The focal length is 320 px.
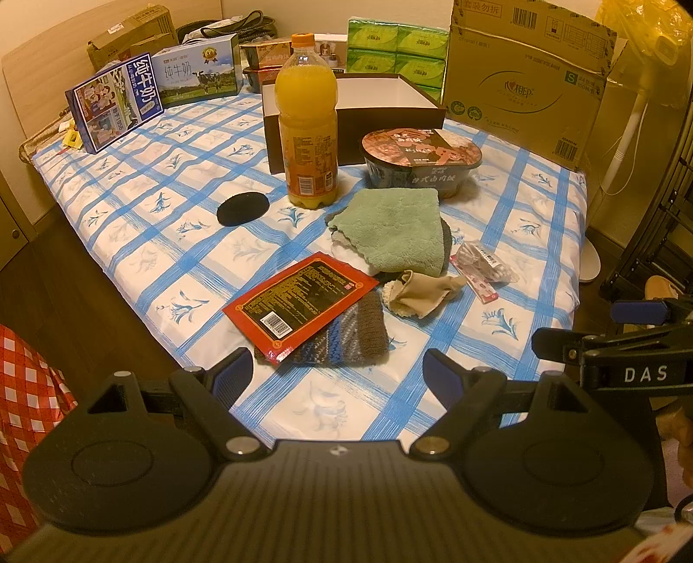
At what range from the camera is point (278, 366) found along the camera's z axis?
13.46 inches

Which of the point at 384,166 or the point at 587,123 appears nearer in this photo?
the point at 384,166

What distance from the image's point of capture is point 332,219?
47.2 centimetres

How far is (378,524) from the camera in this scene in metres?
0.040

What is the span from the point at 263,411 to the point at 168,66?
40.84 inches

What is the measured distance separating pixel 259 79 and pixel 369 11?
0.727m

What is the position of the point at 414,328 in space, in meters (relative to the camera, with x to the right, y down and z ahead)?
(0.091, 0.064, 0.373)

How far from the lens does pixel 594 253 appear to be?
106.3cm

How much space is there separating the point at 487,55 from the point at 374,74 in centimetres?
29.1

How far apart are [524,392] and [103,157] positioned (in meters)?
0.997

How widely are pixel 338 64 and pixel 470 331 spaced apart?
2.612 ft

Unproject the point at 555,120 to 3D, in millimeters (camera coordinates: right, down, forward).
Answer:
(526, -372, 581)

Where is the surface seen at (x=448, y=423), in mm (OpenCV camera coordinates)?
(26, 35, 67)

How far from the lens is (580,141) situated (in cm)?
57.3

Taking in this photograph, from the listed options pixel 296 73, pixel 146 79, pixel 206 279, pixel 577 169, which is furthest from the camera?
pixel 146 79

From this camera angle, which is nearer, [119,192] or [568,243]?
[568,243]

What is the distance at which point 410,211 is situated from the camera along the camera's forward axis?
412mm

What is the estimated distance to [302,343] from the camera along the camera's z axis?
1.078 feet

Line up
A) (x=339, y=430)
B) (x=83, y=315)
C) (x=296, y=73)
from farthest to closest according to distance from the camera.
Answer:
1. (x=83, y=315)
2. (x=296, y=73)
3. (x=339, y=430)

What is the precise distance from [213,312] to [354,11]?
147.5cm

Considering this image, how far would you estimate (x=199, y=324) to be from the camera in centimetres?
36.9

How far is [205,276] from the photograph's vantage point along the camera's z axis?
420mm

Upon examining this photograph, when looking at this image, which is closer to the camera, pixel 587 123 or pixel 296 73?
pixel 296 73
